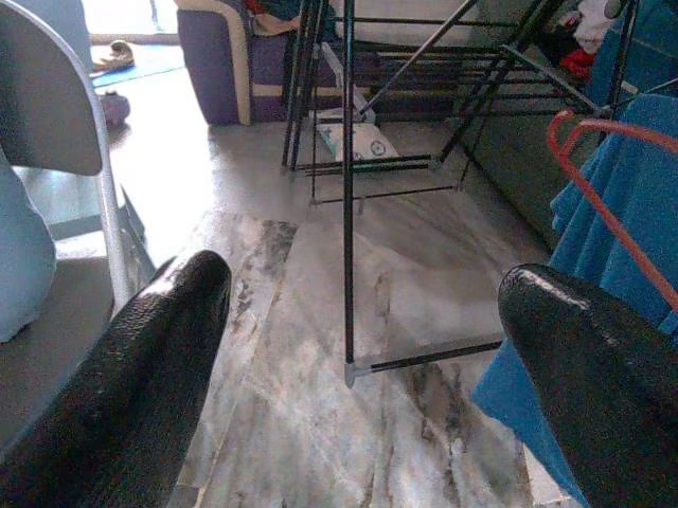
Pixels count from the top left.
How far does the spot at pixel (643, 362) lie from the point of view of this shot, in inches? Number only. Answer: 2.5
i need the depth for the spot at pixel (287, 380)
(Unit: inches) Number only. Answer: 35.4
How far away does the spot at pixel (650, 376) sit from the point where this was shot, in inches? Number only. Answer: 2.4
